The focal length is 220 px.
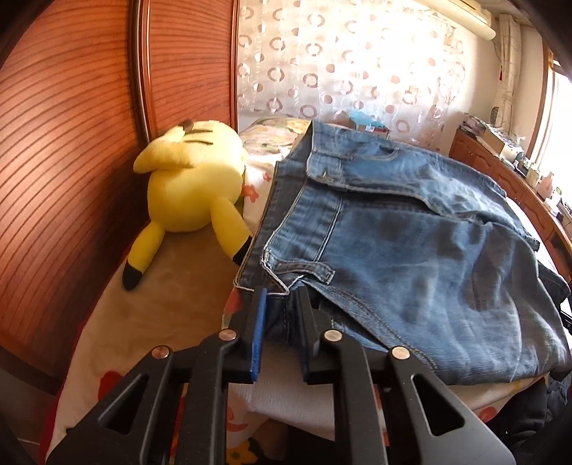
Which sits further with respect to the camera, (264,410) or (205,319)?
(205,319)

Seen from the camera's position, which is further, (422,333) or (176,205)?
(176,205)

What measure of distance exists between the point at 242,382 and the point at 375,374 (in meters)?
0.046

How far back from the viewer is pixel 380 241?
186 millimetres

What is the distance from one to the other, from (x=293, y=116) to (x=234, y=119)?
97.9 cm

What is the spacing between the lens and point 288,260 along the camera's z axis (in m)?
0.169

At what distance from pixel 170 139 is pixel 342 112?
6.126 feet

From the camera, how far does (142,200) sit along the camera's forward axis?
1.985ft

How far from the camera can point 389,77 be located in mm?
1440

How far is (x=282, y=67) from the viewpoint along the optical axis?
1567 mm

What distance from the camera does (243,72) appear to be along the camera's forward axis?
64.65 inches

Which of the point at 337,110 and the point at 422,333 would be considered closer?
the point at 422,333

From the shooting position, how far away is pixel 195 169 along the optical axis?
0.388 metres

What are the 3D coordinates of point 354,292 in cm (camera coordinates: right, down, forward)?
(5.2, 3.7, 14.7)

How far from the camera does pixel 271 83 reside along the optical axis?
1.693 meters

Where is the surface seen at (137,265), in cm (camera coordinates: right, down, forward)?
(-29.8, 5.1, 38.7)

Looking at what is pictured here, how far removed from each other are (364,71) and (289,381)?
7.345 ft

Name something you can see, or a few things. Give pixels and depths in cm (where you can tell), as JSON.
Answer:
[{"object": "yellow plush toy", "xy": [193, 190], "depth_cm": 40.2}, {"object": "wooden slatted doors", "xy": [72, 143]}]
